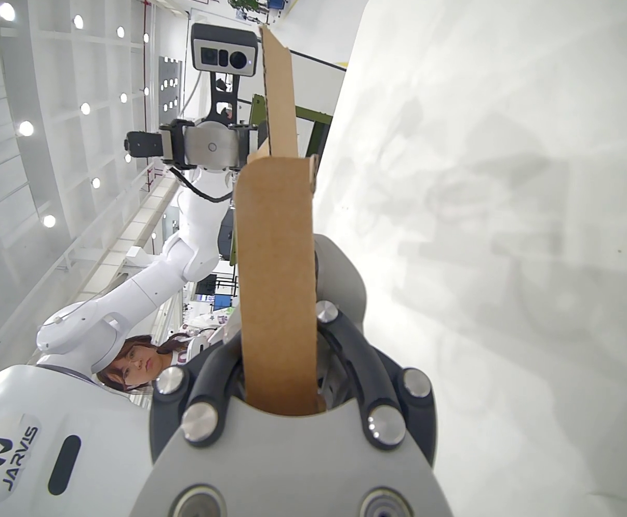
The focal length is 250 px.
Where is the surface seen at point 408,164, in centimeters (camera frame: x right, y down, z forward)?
(12.1, -12.3, 31.5)

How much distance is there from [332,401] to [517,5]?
1.084 feet

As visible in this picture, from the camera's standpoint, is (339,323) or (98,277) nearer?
(339,323)

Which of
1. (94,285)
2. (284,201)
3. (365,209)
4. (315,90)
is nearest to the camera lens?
(284,201)

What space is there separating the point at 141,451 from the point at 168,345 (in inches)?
27.57

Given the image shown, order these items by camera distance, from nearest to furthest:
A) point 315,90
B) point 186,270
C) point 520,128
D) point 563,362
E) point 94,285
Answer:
point 563,362 → point 520,128 → point 186,270 → point 315,90 → point 94,285

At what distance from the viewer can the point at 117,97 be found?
4961 mm

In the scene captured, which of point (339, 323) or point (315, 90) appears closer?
point (339, 323)

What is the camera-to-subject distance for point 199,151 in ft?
0.834

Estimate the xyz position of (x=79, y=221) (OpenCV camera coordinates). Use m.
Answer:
(-4.758, -0.757, 4.623)

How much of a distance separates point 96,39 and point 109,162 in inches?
93.18

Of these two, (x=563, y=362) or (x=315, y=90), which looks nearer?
(x=563, y=362)

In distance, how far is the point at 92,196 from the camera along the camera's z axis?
15.776ft

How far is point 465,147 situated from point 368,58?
1.029 ft

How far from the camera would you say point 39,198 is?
12.071ft

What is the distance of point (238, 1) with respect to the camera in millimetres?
4534

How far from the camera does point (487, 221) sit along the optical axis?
213 mm

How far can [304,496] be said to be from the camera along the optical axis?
1.95 inches

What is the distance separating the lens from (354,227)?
437 mm

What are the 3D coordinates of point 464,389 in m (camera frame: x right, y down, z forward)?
(0.137, 0.119, 0.224)

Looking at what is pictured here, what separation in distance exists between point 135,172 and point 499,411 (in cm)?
788.4

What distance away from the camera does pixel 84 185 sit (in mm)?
4588

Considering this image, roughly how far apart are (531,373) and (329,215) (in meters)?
0.429
